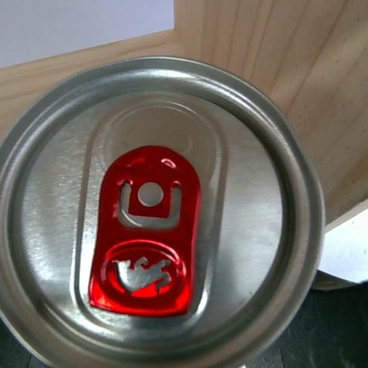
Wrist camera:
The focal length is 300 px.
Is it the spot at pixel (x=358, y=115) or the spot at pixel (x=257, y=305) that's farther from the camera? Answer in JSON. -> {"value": "spot at pixel (x=358, y=115)"}
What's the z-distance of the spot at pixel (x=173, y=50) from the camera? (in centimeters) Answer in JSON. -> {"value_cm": 23.6}
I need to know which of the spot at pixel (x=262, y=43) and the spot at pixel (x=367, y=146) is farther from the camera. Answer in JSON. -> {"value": "spot at pixel (x=262, y=43)"}
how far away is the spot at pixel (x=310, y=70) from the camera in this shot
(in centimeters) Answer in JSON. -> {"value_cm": 9.8}
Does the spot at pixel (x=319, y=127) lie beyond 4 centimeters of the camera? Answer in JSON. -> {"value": true}
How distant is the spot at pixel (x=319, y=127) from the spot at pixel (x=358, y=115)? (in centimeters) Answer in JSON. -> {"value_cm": 1.9}
